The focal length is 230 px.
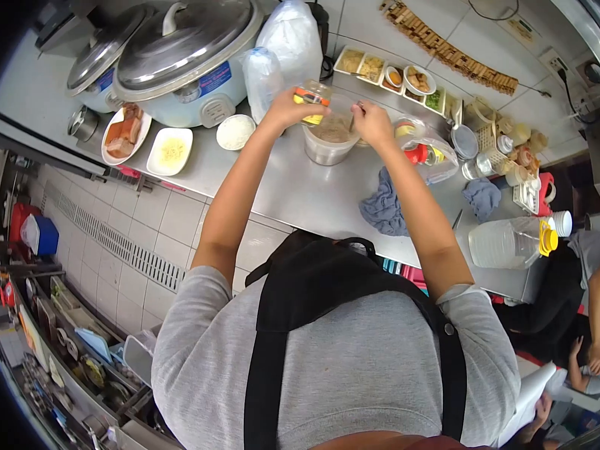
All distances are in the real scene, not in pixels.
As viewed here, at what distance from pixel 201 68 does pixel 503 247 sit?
2.783 feet

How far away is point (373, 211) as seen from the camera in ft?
1.94

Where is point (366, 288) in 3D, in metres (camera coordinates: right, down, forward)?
(0.078, 0.076, 0.261)

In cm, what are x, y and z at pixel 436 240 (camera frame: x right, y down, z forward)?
(21.1, 2.4, 31.5)

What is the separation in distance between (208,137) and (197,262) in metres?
0.42

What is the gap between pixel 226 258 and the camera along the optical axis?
355 millimetres

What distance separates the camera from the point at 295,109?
13.81 inches

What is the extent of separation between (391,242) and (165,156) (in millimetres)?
713

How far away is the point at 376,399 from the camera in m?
0.13

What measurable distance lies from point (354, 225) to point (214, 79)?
522mm

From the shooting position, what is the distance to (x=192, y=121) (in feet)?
1.81

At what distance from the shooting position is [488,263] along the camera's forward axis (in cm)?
50.6

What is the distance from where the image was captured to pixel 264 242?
138.3 cm

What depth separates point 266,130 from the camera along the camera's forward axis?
0.34m

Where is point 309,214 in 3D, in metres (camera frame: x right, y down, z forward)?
(0.029, -0.029, 0.680)

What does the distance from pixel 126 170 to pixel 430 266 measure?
50.42 inches

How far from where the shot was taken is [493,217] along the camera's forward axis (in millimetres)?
594

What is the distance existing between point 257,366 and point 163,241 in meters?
1.50
